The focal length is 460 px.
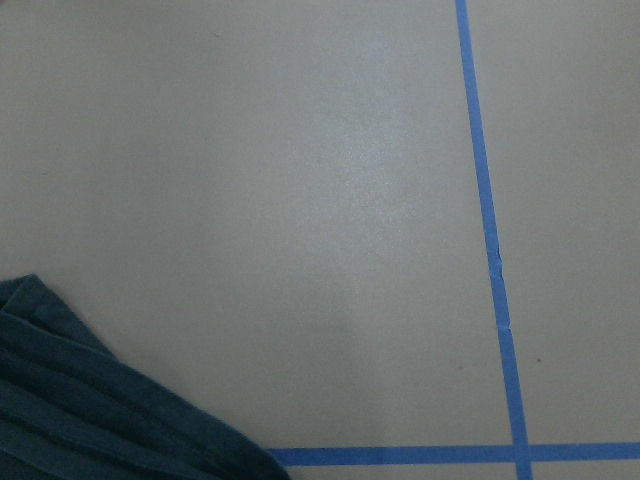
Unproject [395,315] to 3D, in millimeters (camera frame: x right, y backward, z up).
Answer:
(51, -315, -52)

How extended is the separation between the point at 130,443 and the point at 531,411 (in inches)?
9.84

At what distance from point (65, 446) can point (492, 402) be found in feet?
0.860

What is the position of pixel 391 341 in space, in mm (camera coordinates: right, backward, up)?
(47, -309, -69)

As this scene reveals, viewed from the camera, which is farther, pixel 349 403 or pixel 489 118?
pixel 489 118

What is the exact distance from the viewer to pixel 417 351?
307 mm

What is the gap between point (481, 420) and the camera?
295mm

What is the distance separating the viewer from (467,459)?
0.939 ft

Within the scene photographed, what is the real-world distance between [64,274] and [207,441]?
0.145 meters

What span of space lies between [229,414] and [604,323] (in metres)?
0.264

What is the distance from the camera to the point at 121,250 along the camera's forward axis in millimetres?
316

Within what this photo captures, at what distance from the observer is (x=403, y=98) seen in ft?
1.249

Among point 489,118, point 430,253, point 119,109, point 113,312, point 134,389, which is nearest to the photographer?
point 134,389

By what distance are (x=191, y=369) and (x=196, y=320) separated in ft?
0.102

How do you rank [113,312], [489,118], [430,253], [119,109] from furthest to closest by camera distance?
1. [489,118]
2. [119,109]
3. [430,253]
4. [113,312]

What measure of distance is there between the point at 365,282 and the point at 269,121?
0.147m

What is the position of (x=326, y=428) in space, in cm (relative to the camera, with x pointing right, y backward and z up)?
(0.3, -28.6, -11.7)

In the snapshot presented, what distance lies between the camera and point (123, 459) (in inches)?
10.52

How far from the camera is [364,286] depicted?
32.1cm

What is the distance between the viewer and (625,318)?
328 mm

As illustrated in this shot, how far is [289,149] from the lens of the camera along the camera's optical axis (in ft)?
1.164

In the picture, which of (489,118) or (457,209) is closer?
(457,209)

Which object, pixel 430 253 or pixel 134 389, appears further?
pixel 430 253
